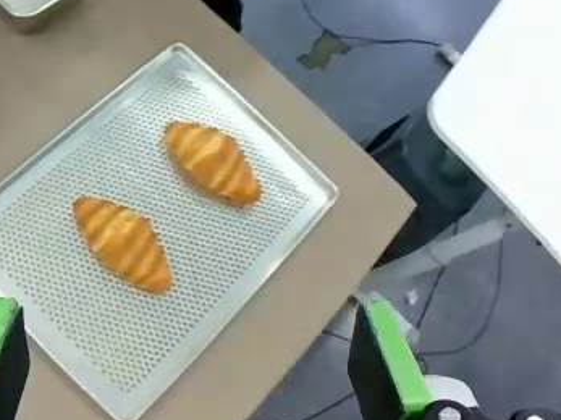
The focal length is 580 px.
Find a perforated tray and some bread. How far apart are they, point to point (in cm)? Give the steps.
Perforated tray: at (122, 340), depth ≈ 64.0 cm
Bread: at (122, 238), depth ≈ 64.1 cm
Gap in the image plane ≈ 12.0 cm
Depth gap = 64.1 - 64.0 = 0.1 cm
Distance = √(gap in the image plane² + depth gap²) = √(12.0² + 0.1²) = 12.0 cm
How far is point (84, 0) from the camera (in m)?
0.807
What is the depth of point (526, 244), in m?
1.825
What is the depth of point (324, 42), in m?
2.008
